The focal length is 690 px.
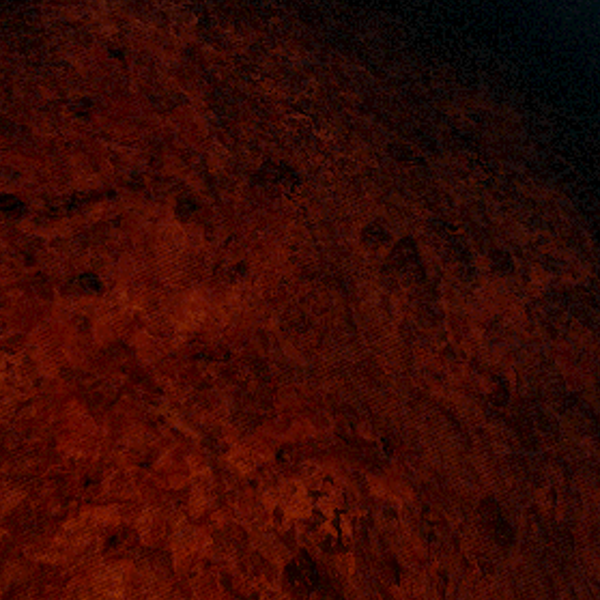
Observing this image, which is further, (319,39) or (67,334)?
(319,39)

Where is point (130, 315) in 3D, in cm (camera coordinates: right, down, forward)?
(-59, 4, 246)

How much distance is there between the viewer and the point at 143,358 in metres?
2.41

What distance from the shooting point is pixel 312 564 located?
2184 millimetres

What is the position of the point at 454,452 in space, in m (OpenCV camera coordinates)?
(0.62, 0.58, 2.78)

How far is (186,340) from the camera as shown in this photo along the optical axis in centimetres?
253

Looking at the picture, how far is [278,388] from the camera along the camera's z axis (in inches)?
102

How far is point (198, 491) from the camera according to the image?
2159mm

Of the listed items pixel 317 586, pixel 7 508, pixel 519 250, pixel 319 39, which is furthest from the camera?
pixel 319 39

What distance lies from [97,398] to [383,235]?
1.53 metres

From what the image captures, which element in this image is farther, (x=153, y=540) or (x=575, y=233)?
(x=575, y=233)

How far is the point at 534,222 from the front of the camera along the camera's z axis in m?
3.54

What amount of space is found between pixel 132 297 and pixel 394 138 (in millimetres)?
1713

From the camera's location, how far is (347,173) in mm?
3271

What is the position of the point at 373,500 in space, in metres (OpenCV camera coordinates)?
(0.26, 0.67, 2.47)

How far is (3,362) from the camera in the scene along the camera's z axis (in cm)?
212

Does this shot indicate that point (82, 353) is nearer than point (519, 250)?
Yes

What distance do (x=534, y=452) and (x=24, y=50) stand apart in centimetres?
272

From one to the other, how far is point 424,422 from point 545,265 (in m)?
1.16

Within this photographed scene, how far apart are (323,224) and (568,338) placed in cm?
130

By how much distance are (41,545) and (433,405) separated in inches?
62.1

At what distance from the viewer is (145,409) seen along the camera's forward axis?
2266mm

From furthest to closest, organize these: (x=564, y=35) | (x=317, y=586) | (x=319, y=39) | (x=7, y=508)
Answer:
1. (x=564, y=35)
2. (x=319, y=39)
3. (x=317, y=586)
4. (x=7, y=508)
